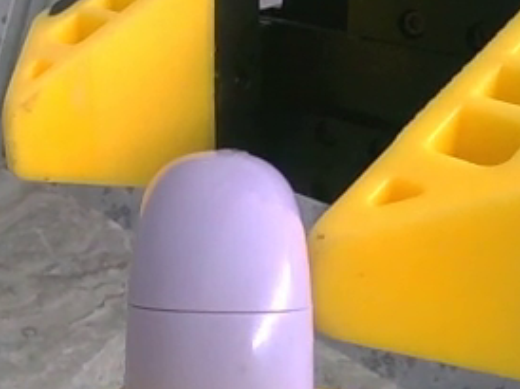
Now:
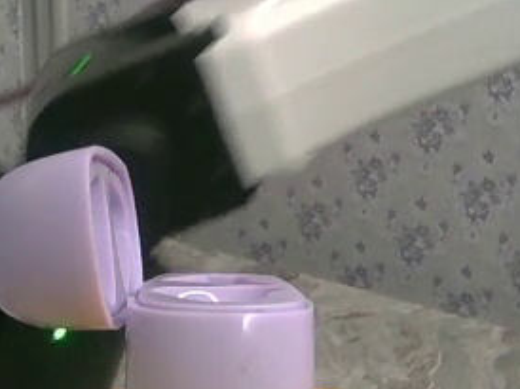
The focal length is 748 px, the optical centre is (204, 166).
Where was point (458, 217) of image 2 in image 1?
hidden
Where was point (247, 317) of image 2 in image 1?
moved
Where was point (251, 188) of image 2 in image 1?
moved
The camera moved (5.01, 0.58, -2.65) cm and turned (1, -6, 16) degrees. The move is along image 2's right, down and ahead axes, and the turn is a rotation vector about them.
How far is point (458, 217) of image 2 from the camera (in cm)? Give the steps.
Same point in image 1: hidden, so can't triangulate
Depth ≈ 77.5 cm
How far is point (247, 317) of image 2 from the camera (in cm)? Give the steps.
Same point in image 1: it moved, so can't triangulate
Depth ≈ 7.2 cm
